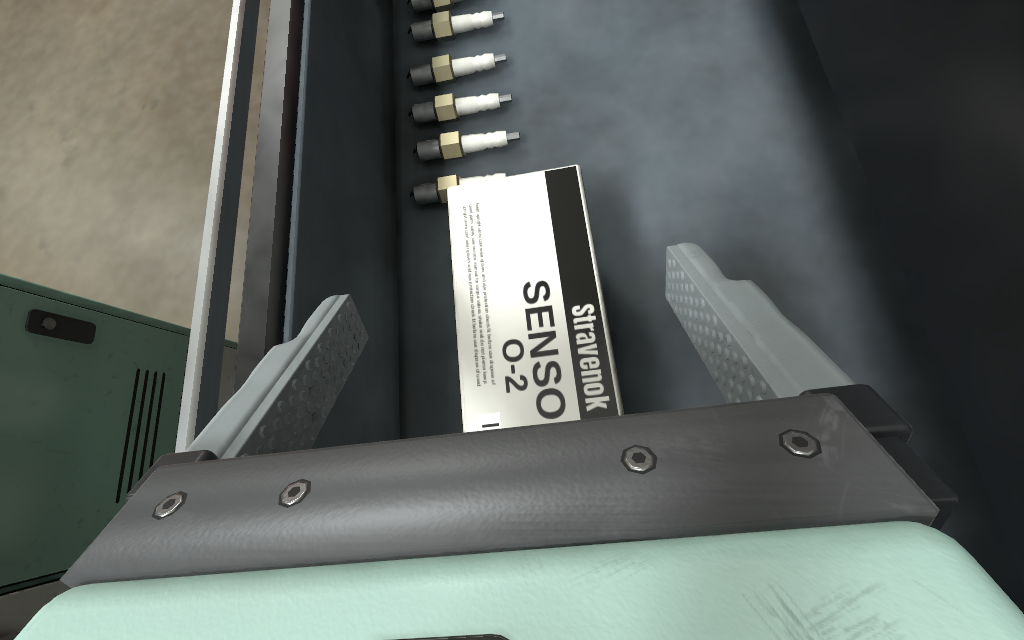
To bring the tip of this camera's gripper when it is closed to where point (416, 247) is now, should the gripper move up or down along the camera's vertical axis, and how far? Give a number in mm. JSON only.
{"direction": "up", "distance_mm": 46}

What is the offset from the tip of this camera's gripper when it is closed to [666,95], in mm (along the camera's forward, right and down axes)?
(172, 120, -163)

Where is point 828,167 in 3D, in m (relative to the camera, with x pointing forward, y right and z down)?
(0.291, 0.217, -0.105)

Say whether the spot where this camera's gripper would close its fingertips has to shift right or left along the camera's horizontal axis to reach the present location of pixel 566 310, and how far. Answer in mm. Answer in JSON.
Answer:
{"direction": "right", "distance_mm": 27}

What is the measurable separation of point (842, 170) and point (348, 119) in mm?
329

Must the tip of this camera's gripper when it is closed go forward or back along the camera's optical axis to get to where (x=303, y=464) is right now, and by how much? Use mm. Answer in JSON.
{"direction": "back", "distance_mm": 85}

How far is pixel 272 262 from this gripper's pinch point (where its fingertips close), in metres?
0.11

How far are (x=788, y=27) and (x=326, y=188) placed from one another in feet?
1.19

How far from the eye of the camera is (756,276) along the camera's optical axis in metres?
0.28

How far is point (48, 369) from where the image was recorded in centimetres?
41.6

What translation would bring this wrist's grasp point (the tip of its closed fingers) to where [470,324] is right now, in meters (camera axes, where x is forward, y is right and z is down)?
(0.047, -0.018, 0.011)

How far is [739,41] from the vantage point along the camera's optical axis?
328 millimetres

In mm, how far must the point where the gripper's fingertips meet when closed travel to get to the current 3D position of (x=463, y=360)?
55

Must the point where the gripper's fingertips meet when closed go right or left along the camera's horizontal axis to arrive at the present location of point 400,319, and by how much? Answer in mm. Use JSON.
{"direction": "left", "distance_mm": 78}

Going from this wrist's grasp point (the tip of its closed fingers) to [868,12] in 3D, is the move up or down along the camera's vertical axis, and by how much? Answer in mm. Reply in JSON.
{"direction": "up", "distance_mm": 93}

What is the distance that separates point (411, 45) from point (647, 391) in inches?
13.92

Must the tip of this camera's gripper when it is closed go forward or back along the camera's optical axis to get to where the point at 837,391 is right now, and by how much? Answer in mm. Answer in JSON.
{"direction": "back", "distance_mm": 77}

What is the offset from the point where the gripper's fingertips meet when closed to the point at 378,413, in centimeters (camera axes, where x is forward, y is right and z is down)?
(10.1, -7.8, 6.5)

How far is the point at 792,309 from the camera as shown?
268 millimetres

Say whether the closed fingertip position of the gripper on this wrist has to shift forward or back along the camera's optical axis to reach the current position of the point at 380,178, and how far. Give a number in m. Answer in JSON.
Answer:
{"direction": "forward", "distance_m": 0.153}
